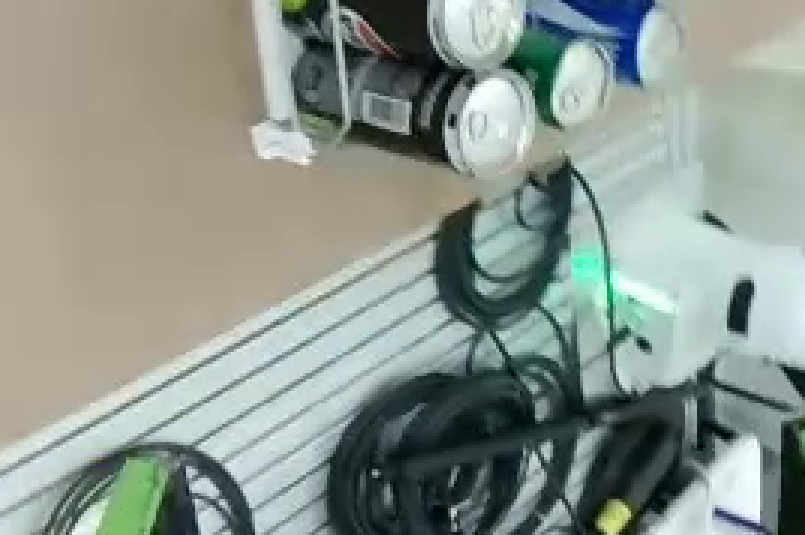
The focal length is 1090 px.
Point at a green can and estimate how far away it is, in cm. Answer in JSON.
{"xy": [566, 70], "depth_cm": 56.7}
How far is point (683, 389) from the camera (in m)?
1.260
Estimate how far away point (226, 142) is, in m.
0.584
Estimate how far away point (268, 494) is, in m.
0.840
